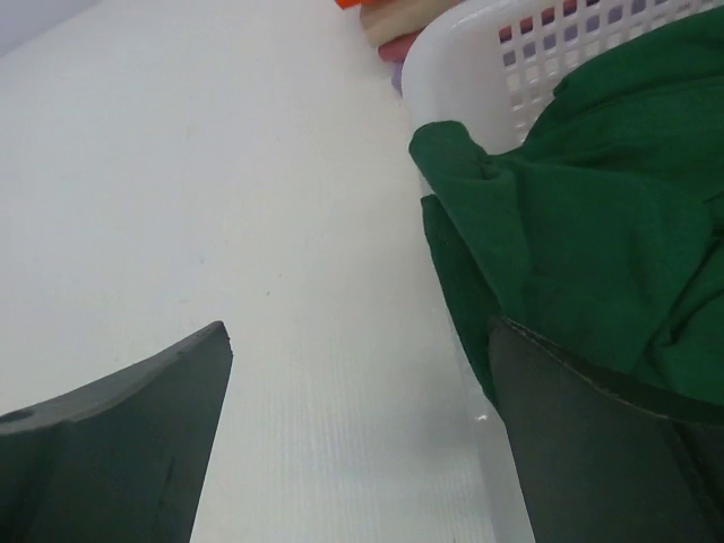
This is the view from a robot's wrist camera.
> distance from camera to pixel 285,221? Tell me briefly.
371 mm or so.
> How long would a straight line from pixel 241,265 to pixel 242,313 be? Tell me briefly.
Approximately 43 mm.
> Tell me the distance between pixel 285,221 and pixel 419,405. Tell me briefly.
Somewhere around 186 mm.
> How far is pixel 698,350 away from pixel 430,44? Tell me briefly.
193 mm or so.
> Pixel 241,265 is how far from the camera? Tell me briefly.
Maybe 375 mm.
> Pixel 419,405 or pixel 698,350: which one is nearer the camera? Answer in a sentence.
Pixel 698,350 is in front.
